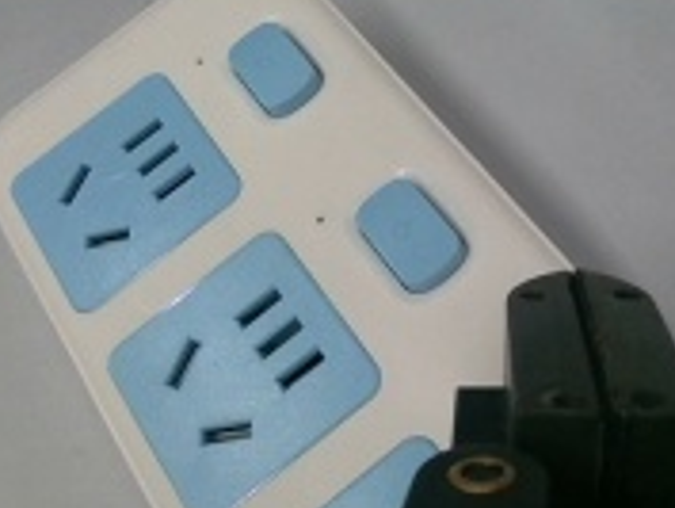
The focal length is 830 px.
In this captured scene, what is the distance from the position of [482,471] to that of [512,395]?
1.1cm

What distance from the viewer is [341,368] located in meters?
0.12

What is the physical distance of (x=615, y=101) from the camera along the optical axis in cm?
15.5

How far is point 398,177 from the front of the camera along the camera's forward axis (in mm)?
132

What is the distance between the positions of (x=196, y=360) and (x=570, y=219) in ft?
0.23

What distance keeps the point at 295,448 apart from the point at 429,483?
0.06 metres

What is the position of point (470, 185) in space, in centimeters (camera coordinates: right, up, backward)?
(2.1, 1.1, -12.7)

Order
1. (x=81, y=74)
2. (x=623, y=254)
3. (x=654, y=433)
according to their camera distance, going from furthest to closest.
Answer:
1. (x=81, y=74)
2. (x=623, y=254)
3. (x=654, y=433)

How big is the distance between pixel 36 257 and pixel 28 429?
1.68 inches

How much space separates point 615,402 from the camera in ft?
0.24

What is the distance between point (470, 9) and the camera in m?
0.17

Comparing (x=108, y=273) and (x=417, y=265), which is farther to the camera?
(x=108, y=273)

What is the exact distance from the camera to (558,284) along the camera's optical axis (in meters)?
0.12

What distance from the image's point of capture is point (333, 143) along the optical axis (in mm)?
139

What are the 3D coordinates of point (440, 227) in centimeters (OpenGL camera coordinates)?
(1.6, 0.4, -12.4)

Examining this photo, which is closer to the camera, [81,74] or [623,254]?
[623,254]

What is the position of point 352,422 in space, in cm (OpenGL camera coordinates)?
(0.3, -2.4, -12.0)

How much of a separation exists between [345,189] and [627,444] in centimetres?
7.4

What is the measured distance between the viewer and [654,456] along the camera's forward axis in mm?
71

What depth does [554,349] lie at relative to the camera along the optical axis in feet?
0.27

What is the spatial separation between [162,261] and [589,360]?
0.268 ft

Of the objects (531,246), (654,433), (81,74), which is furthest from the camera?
(81,74)

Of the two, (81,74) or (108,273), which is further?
(81,74)
